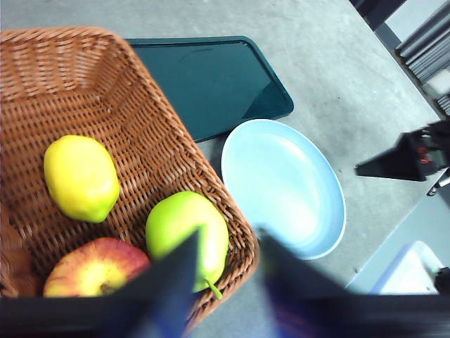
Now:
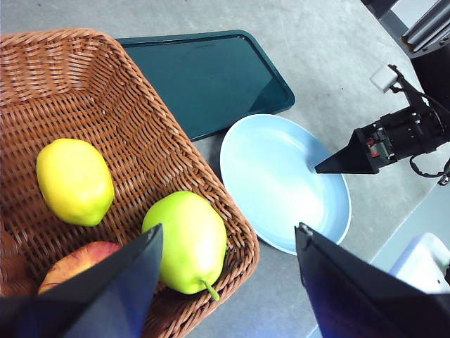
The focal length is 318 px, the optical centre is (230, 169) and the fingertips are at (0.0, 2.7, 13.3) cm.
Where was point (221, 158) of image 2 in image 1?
[223, 161]
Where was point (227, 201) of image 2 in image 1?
[229, 202]
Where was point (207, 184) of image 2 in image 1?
[210, 186]
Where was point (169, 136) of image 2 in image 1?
[173, 137]
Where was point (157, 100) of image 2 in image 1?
[163, 101]
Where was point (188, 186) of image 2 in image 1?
[191, 186]
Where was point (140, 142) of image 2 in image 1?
[144, 142]
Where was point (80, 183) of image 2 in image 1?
[88, 180]
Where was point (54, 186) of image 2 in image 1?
[62, 182]
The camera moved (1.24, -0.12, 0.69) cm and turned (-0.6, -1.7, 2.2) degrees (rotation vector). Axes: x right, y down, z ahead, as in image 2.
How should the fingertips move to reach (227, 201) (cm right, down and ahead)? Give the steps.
Match in image 1: (229, 202)
Lens distortion: small
Without the rotation = (229, 202) rotated by (0.6, 1.7, -2.2) degrees = (240, 198)
Disparity in x = 240 - 227 = 13 px
Pixels from centre = 240 - 230 = 10 px
Depth = (focal length * move right - pixels from centre * move ahead) / disparity = (318 * 1.24 - 10 * 0.69) / 13 = (394.32 - 6.9) / 13 = 387.42 / 13 = 29.8 cm
Right of the camera = (x - centre x) * depth / focal length = (227 - 230) * 29.8 / 318 = -0.3 cm
Down from the camera = (y - centre y) * depth / focal length = (201 - 169) * 29.8 / 318 = 3.0 cm
From the fingertips = (right, down, depth) - fingertips = (-0.3, 3.0, 29.8) - (0.0, 2.7, 13.3) = (-0.3, 0.3, 16.5) cm
Between the fingers? no
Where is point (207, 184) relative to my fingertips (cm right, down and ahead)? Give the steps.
Match in image 1: (210, 186)
Lens distortion: small
Without the rotation = (210, 186) rotated by (0.6, 1.7, -2.2) degrees = (220, 183)
Disparity in x = 220 - 207 = 13 px
Pixels from centre = 220 - 230 = -10 px
Depth = (focal length * move right - pixels from centre * move ahead) / disparity = (318 * 1.24 - (-10) * 0.69) / 13 = (394.32 - (-6.9)) / 13 = 401.22 / 13 = 30.9 cm
Right of the camera = (x - centre x) * depth / focal length = (207 - 230) * 30.9 / 318 = -2.2 cm
Down from the camera = (y - centre y) * depth / focal length = (184 - 169) * 30.9 / 318 = 1.5 cm
From the fingertips = (right, down, depth) - fingertips = (-2.2, 1.5, 30.9) - (0.0, 2.7, 13.3) = (-2.2, -1.2, 17.6) cm
Between the fingers? no
